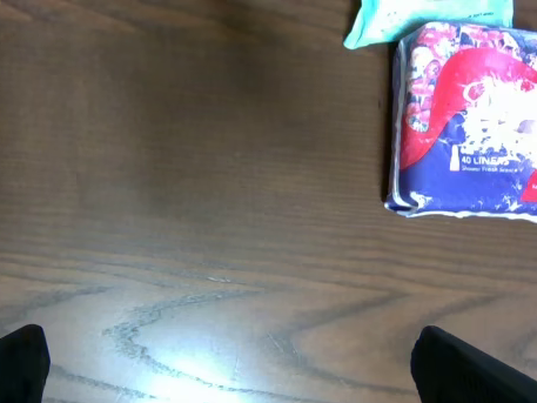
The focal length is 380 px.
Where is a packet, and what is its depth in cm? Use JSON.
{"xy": [494, 159], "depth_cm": 23.8}
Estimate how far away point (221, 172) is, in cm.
27.6
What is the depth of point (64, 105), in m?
0.264
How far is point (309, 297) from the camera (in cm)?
28.2
